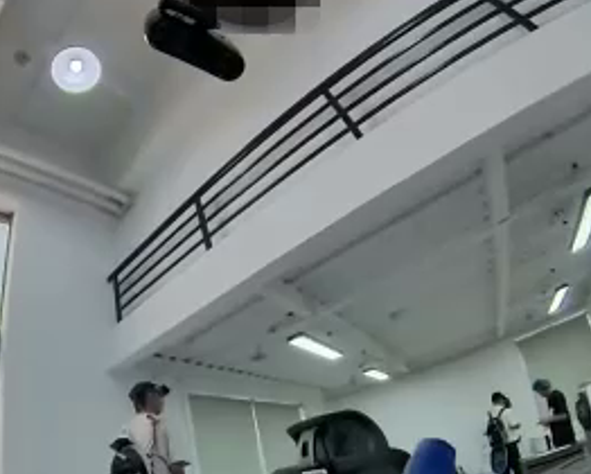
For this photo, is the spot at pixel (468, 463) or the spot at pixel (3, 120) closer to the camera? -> The spot at pixel (3, 120)
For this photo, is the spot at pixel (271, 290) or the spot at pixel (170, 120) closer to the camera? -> The spot at pixel (271, 290)
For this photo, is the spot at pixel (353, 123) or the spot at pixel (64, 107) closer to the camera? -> The spot at pixel (353, 123)
